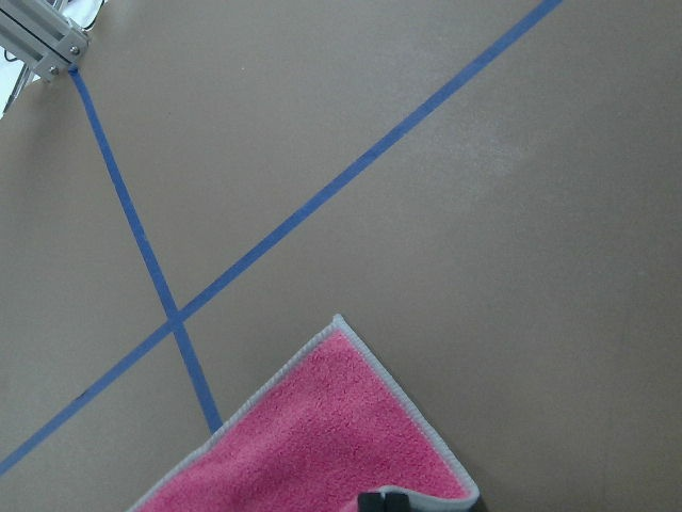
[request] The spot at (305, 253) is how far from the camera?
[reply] 12.9 in.
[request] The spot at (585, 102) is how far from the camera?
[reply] 11.1 in.
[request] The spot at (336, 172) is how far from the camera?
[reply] 13.5 in.
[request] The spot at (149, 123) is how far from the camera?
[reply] 17.9 in.
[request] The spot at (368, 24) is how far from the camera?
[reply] 14.9 in.
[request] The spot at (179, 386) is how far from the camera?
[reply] 13.1 in.
